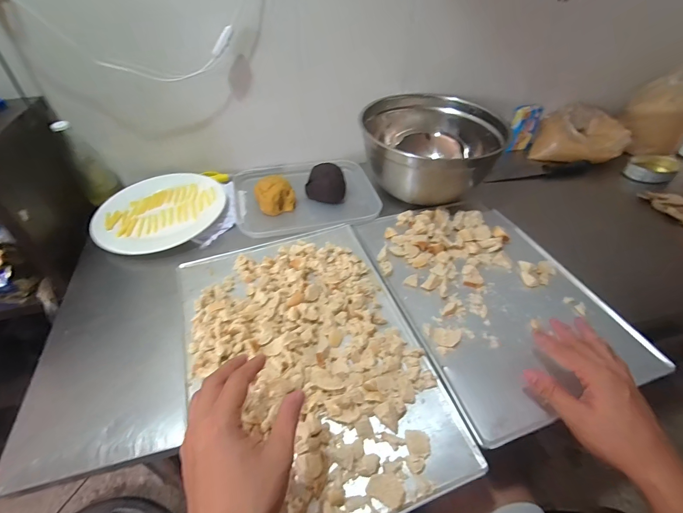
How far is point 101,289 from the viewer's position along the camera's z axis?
58.1cm

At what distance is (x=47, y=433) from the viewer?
0.441m

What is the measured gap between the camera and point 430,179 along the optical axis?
675 millimetres

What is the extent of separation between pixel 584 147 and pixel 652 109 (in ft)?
0.763

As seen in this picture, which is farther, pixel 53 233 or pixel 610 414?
pixel 53 233

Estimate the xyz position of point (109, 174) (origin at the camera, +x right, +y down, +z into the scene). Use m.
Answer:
(-0.521, -0.183, 0.748)

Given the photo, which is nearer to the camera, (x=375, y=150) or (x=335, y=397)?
(x=335, y=397)

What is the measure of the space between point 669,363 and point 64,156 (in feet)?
3.590

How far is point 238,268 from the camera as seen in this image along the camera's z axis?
23.18 inches

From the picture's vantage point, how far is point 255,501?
0.250 metres

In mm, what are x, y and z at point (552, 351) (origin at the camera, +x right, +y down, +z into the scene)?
(270, 122, 427)

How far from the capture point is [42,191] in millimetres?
581

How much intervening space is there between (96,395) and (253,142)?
57.8 cm

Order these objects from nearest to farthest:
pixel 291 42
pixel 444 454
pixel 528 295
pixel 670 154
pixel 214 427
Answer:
pixel 214 427 → pixel 444 454 → pixel 528 295 → pixel 291 42 → pixel 670 154

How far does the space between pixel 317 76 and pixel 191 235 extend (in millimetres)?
426

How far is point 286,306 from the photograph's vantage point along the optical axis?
51.9 centimetres

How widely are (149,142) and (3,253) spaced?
34.3cm

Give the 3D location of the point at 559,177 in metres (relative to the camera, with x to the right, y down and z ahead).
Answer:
(0.597, -0.216, 0.910)

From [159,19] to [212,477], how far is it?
0.750 meters

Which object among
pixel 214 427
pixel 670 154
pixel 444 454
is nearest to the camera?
pixel 214 427

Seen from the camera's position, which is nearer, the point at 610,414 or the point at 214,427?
the point at 214,427

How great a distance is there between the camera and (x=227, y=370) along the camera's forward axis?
0.334m

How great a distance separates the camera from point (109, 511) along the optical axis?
0.985m
